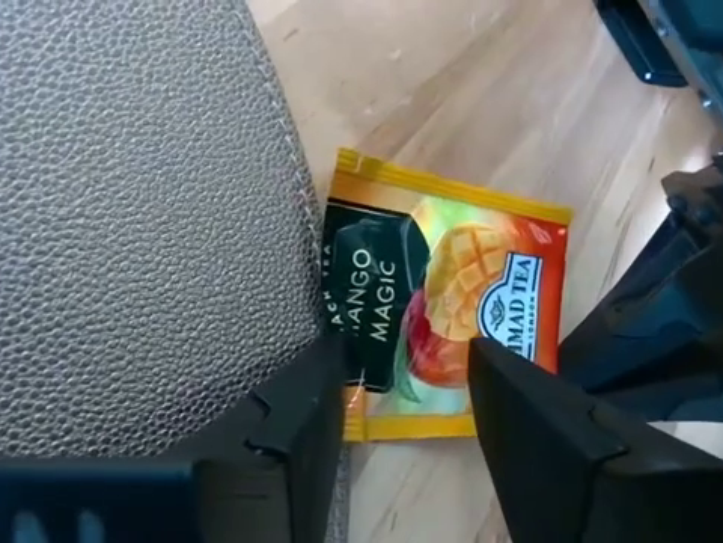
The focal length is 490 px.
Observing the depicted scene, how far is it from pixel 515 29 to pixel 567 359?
0.376 feet

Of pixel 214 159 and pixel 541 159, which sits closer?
pixel 214 159

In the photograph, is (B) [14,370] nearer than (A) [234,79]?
Yes

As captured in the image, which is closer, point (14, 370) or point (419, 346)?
point (14, 370)

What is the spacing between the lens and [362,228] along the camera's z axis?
11.1 centimetres

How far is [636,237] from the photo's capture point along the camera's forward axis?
20.4cm

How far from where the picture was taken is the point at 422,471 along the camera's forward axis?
0.397 feet

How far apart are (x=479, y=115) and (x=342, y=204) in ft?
0.223

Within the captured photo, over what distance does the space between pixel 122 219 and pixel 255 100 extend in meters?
0.038

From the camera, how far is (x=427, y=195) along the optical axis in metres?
0.119

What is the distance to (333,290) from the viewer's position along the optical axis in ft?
0.352

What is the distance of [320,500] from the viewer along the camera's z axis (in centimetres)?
7.6

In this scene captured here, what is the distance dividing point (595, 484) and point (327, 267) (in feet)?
0.217

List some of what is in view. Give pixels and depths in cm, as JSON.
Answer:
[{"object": "round grey mat", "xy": [67, 196], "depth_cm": 8.3}, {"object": "table", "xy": [521, 106], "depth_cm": 16.6}, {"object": "mango tea sachet", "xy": [446, 312], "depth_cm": 11.6}]

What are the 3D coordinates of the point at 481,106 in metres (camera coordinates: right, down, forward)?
(0.038, -0.052, 0.153)

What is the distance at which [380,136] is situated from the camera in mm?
126

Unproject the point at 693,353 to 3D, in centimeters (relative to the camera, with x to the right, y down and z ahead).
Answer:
(8.3, 2.0, 11.8)

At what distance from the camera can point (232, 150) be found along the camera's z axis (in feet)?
0.330
